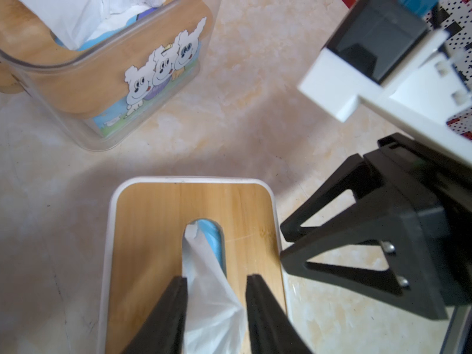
The up/down move of the end effector in its own frame that lines it up with the white tissue sheet seen at [224, 333] is 42 millimetres down.
To bring the jaws onto the tissue box seen at [100, 87] vertically in the wrist view, the gripper should travel 76 millimetres up.
Compared with the jaws, the tissue box seen at [100, 87] is off to the left.
Taken left-right from the claw, the white tissue sheet seen at [224, 333] is located 5 millimetres right.
